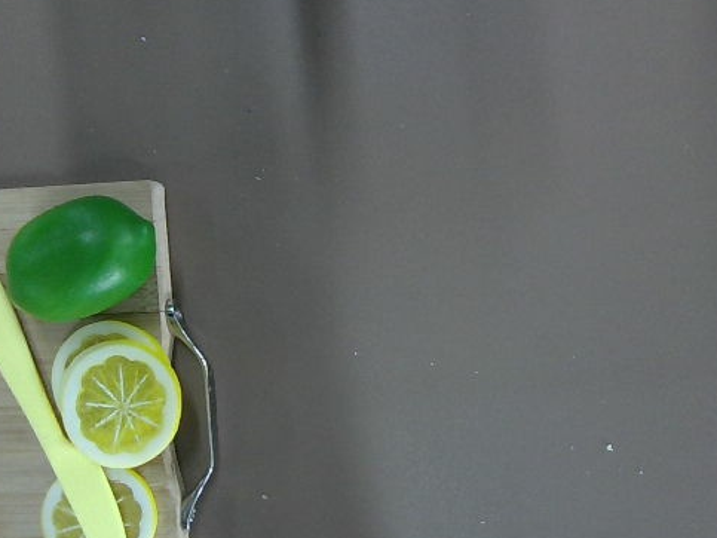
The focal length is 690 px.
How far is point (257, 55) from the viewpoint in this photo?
0.345 m

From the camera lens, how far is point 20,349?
13.21 inches

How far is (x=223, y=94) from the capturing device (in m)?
0.347

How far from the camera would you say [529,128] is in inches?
13.33

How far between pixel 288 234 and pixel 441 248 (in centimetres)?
7.8

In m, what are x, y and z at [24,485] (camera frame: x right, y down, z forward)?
(-0.168, 0.109, 0.348)

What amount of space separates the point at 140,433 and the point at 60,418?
0.045m

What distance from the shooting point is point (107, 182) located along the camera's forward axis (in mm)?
353

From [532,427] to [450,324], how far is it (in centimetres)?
6.6

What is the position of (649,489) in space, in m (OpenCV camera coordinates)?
(0.146, 0.111, 0.344)

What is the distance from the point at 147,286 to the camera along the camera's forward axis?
1.110 feet

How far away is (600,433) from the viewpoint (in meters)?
0.344

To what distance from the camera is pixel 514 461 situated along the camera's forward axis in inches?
13.69

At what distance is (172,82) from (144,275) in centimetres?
10.4

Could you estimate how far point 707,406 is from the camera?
0.341 meters

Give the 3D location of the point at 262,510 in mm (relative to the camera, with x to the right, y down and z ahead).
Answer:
(-50, 125, 357)

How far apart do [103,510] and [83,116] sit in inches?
7.76
